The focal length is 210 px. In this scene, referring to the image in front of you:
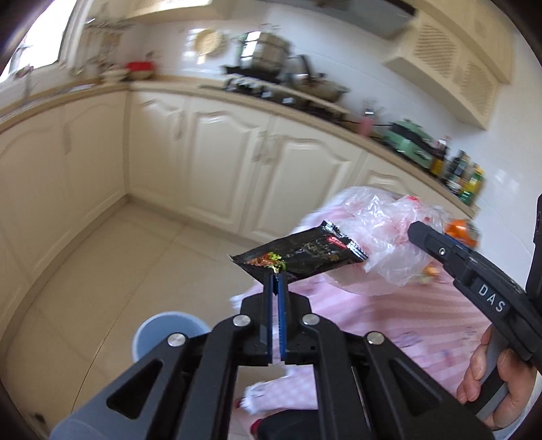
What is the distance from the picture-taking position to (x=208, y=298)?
88.6cm

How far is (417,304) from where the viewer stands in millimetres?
207

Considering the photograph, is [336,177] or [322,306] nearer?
[322,306]

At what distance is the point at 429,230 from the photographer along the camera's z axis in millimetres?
121

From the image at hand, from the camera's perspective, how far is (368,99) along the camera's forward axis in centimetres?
107.3

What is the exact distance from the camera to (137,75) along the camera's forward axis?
982 millimetres

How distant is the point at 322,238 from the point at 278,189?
82.0 cm

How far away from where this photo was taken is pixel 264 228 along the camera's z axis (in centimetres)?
109.8

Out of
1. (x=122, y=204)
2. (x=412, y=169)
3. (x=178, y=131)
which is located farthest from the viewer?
(x=122, y=204)

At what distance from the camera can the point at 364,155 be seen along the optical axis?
0.787 metres

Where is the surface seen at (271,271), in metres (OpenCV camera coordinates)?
(-0.001, 0.029, 0.134)

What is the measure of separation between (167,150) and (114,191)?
18.16 inches

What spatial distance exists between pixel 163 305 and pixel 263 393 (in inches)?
25.44

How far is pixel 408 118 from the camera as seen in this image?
3.509 feet

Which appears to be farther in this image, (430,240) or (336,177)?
(336,177)

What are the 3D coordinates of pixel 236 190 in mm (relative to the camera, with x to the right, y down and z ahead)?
(-178, -177, 1001)

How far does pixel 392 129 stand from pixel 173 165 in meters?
1.230

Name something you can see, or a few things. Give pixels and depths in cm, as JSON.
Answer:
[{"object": "flat black foil snack wrapper", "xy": [301, 255], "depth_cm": 14.5}, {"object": "desk", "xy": [390, 311], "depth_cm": 18.7}]
